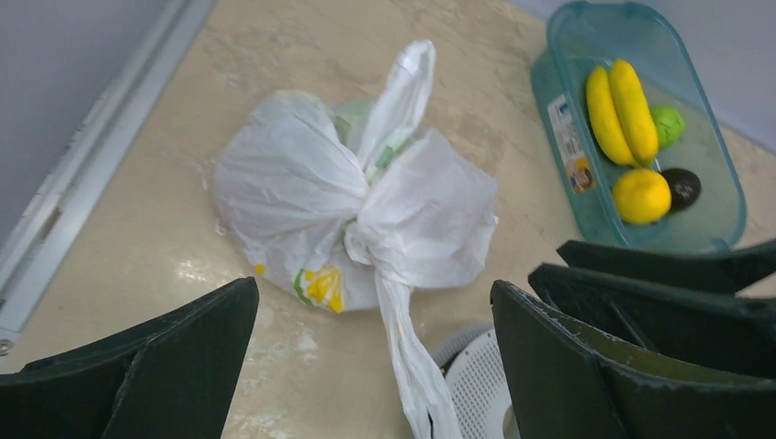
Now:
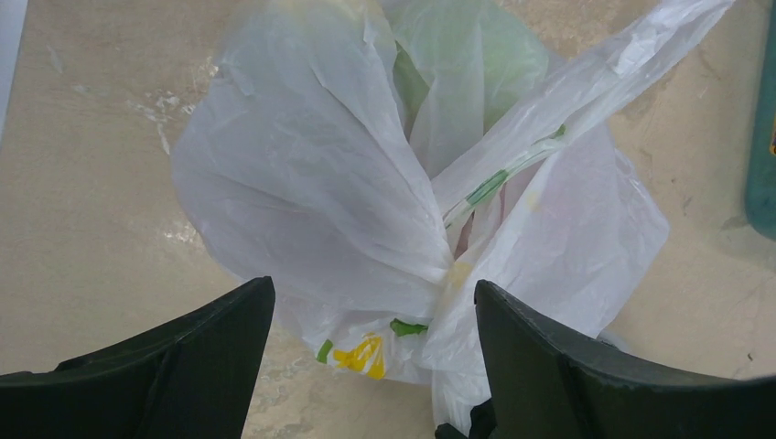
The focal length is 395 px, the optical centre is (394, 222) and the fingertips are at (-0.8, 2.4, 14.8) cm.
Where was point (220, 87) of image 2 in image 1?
[249, 124]
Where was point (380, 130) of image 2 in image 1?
[325, 130]
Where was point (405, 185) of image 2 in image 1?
[338, 150]
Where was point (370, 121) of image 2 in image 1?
[320, 127]
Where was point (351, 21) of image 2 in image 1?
[312, 101]
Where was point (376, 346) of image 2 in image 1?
[335, 277]
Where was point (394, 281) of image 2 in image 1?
[338, 196]
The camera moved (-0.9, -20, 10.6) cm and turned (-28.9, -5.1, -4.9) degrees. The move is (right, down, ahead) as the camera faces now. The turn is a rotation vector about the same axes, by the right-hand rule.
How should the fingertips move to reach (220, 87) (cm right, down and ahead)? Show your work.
Same point in image 1: (249, 124)
Lens distortion: small
Corrected for the turn = (249, 124) rotated by (28.9, 5.1, 4.9) degrees = (270, -152)
Disparity in y = -152 − 87 = -239 px
Pixels from centre = -152 − 222 = -374 px
Depth = (focal length × move down − pixels from centre × move ahead) / disparity = (395 × (-20) − (-374) × 10.6) / (-239) = (-7900 − (-3964.4)) / (-239) = -3935.6 / (-239) = 16.5 cm
Right of the camera = (x − centre x) × depth / focal length = (220 − 394) × 16.5 / 395 = -7.3 cm
Down from the camera = (y − centre y) × depth / focal length = (87 − 222) × 16.5 / 395 = -5.6 cm
Offset = (right, down, depth) − fingertips = (-7.3, -5.6, 16.5) − (-0.8, 2.4, 14.8) = (-6.5, -8.0, 1.7) cm
If I closed now, would that point be between the fingertips? no
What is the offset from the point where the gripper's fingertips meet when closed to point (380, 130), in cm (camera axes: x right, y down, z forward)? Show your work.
Same point in image 1: (325, 130)
Lens distortion: small
Corrected for the turn = (325, 130) rotated by (28.9, 5.1, 4.9) degrees = (367, -137)
Disparity in y = -137 − 130 = -267 px
Pixels from centre = -137 − 222 = -359 px
Depth = (focal length × move down − pixels from centre × move ahead) / disparity = (395 × (-20) − (-359) × 10.6) / (-267) = (-7900 − (-3805.4)) / (-267) = -4094.6 / (-267) = 15.3 cm
Right of the camera = (x − centre x) × depth / focal length = (380 − 394) × 15.3 / 395 = -0.5 cm
Down from the camera = (y − centre y) × depth / focal length = (130 − 222) × 15.3 / 395 = -3.6 cm
Offset = (right, down, depth) − fingertips = (-0.5, -3.6, 15.3) − (-0.8, 2.4, 14.8) = (0.3, -6.0, 0.5) cm
If I closed now, would that point be between the fingertips? no
